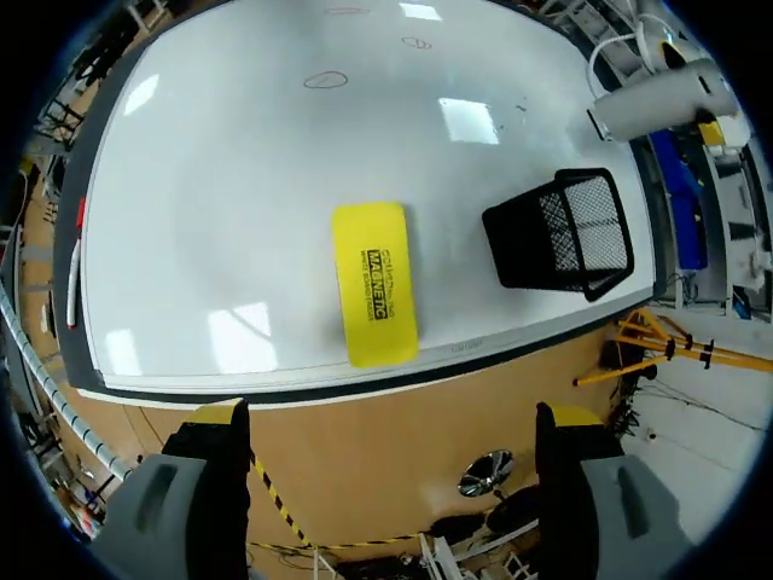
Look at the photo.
How long is it, the yellow eraser at pixel [368, 230] (millimetres)? A rough figure will do. Number only.

111

Hey, how wide's the yellow eraser at pixel [368, 230] (millimetres)? A rough figure will do. Number only.

46

Estimate the camera's range to the yellow eraser at pixel [368, 230]. (Unit: millimetres) A rough figure will do. Number only.

165

